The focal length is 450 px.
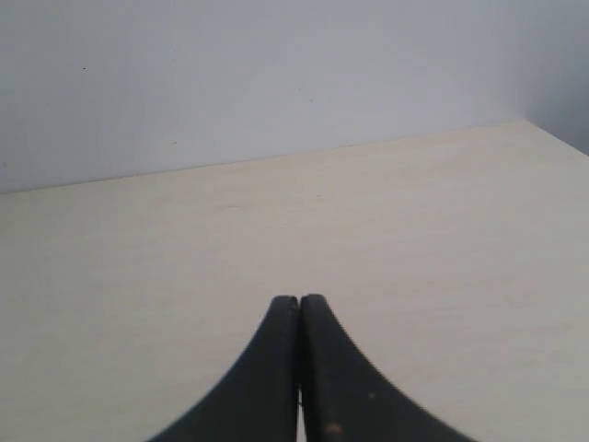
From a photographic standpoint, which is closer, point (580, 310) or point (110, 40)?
point (580, 310)

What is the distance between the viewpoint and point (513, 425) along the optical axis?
28.1cm

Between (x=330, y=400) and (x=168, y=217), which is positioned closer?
(x=330, y=400)

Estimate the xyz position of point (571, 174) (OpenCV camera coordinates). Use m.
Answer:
(0.323, -0.033, 0.531)

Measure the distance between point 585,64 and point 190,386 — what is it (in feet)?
2.18

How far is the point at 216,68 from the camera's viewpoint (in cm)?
58.4

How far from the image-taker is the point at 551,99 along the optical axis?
2.195 ft

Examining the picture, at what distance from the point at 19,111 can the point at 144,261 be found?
28.9 cm

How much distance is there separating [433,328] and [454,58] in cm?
40.6

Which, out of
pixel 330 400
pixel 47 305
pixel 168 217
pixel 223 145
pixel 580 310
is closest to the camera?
pixel 330 400

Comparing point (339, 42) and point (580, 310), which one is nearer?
point (580, 310)

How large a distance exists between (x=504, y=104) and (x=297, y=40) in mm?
319

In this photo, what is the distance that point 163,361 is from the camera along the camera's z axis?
1.154 ft

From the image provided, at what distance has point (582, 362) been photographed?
31.5 cm

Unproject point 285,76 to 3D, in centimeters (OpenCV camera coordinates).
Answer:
(-1.0, -16.6, 60.1)

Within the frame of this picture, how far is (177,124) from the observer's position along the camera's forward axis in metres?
0.62

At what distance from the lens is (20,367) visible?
14.14 inches

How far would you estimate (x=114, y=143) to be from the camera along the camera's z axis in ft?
2.04

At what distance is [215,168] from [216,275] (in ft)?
0.80

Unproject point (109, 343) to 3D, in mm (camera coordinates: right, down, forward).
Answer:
(-150, 115, 372)

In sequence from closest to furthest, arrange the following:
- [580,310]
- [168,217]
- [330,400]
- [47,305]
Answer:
[330,400]
[580,310]
[47,305]
[168,217]

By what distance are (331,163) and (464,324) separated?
315mm

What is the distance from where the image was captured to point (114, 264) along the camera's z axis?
465 millimetres
